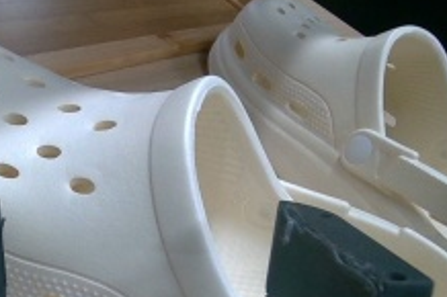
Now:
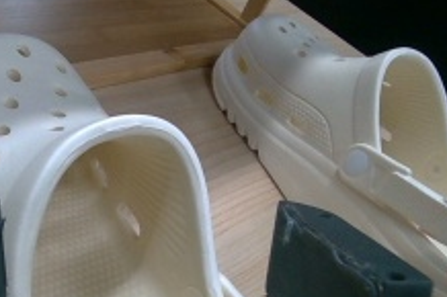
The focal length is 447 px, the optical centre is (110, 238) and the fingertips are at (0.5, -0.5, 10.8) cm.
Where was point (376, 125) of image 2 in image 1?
[379, 110]
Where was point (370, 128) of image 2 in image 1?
[373, 112]
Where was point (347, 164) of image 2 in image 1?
[349, 151]
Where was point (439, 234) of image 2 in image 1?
out of view
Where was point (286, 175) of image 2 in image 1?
[285, 163]
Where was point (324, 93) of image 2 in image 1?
[325, 76]
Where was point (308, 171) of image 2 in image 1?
[309, 158]
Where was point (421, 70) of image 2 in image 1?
[427, 50]
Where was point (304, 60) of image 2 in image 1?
[303, 42]
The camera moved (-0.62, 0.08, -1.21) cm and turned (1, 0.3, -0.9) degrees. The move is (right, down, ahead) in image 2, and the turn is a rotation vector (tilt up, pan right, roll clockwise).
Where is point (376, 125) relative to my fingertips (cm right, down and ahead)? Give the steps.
Same point in image 1: (379, 110)
Lens distortion: small
With the camera's turn undone = (379, 110) rotated by (-1, -0.3, 0.9) degrees = (376, 123)
Parallax in y = 123 - 125 = -2 px, too small to triangulate
Depth by eye ≈ 25.4 cm
Right of the camera = (x - centre x) * depth / focal length = (376 - 110) * 25.4 / 447 = 15.1 cm
Down from the camera = (y - centre y) * depth / focal length = (125 - 238) * 25.4 / 447 = -6.4 cm
Offset = (right, down, depth) - fingertips = (15.1, -6.4, 25.4) - (0.5, -0.5, 10.8) = (14.6, -5.9, 14.6) cm
If I closed now, would that point be between the fingertips? no
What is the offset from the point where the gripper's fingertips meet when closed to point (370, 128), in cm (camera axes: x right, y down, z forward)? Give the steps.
Same point in image 1: (373, 112)
Lens distortion: small
With the camera's turn undone = (373, 112) rotated by (-1, -0.3, 0.9) degrees = (371, 125)
Parallax in y = 125 - 128 = -3 px, too small to triangulate
Depth by eye ≈ 25.6 cm
Right of the camera = (x - centre x) * depth / focal length = (370 - 110) * 25.6 / 447 = 14.9 cm
Down from the camera = (y - centre y) * depth / focal length = (128 - 238) * 25.6 / 447 = -6.3 cm
Offset = (right, down, depth) - fingertips = (14.9, -6.3, 25.6) - (0.5, -0.5, 10.8) = (14.4, -5.8, 14.8) cm
If I closed now, would that point be between the fingertips? no
